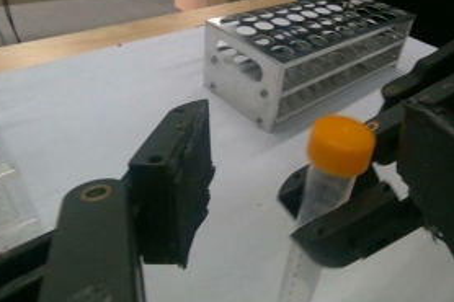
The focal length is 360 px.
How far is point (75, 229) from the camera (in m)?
0.060
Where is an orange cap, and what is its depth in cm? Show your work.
Location: (342, 139)
Endpoints: (310, 137), (371, 155)
Span in pixels = √((371 − 310)² + (155 − 137)²) = 64 px
Physical span ≈ 2.1 cm
Depth = focal length × physical span / span in pixels = 360 × 2.1 / 64 = 11.8 cm
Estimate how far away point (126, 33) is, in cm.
50.1
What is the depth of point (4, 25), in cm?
130.5
